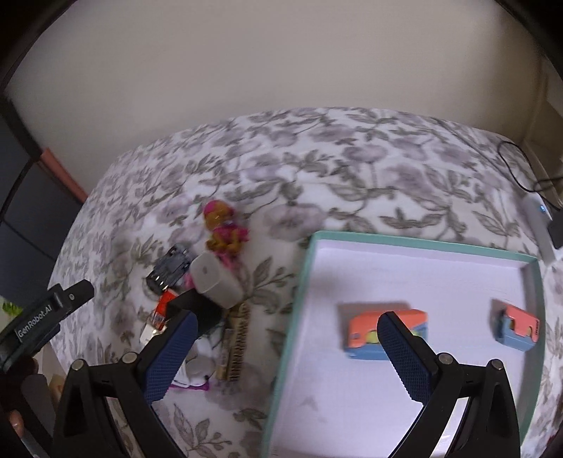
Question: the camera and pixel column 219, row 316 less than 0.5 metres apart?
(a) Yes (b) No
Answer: (a)

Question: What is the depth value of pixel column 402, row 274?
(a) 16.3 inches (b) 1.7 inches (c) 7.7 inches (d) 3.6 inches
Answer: (c)

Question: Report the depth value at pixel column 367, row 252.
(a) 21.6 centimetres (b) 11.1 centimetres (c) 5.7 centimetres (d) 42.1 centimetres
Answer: (a)

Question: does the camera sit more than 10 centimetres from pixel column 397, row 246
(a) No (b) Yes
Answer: (b)

